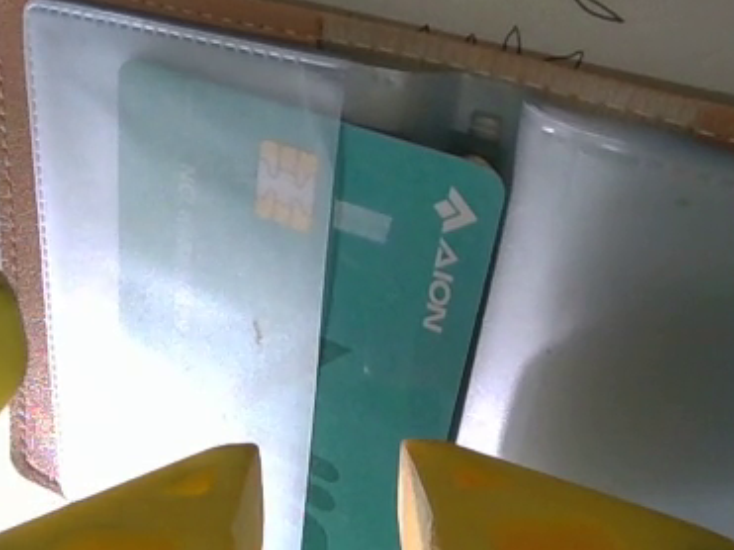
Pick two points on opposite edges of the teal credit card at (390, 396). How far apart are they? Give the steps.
Physical span ≈ 1.9 cm
Opposite edges: (317, 387), (455, 404)
Span in the image = √((455 - 317)² + (404 - 387)²) = 139 px
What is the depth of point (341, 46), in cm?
9.5
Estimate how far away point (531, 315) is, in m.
0.090
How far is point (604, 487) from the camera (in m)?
0.094
